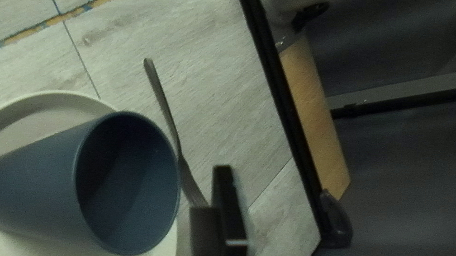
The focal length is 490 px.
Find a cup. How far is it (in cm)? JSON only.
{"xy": [73, 195], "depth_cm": 27.2}
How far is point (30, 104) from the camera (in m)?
0.408
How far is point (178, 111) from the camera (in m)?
0.559
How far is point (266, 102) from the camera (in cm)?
69.6
